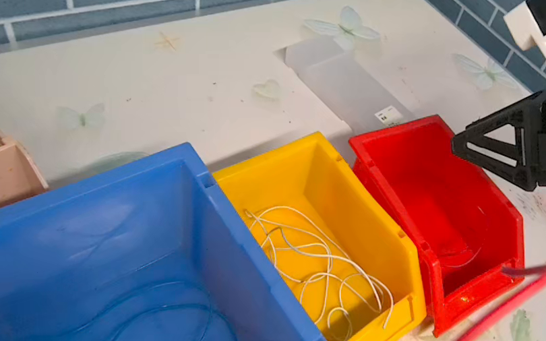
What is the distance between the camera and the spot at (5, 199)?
approximately 38 cm
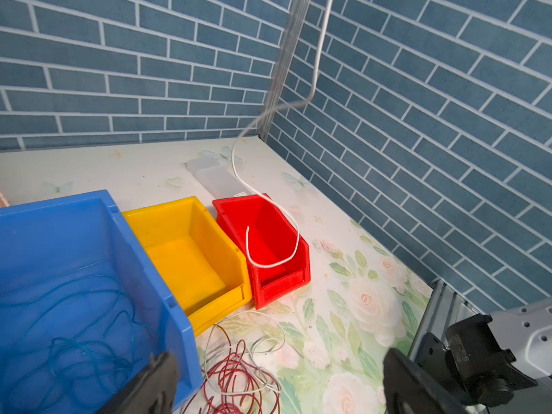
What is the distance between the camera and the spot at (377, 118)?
approximately 61 cm
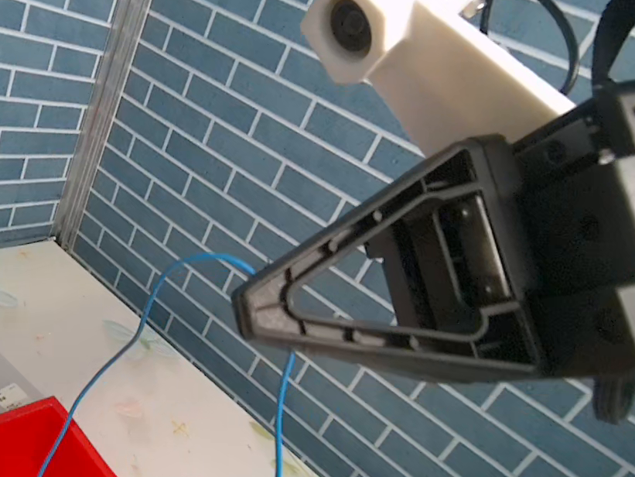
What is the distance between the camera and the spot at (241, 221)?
approximately 73 cm
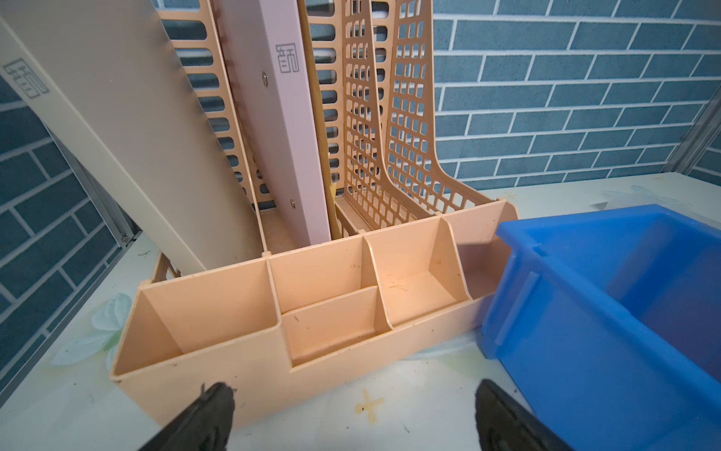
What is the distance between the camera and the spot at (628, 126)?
approximately 52 cm
